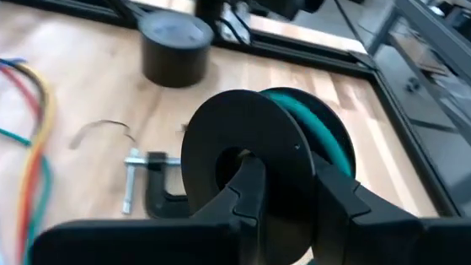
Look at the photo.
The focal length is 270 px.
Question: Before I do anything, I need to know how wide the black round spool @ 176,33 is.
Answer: 97 millimeters.

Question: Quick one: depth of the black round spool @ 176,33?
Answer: 398 millimeters.

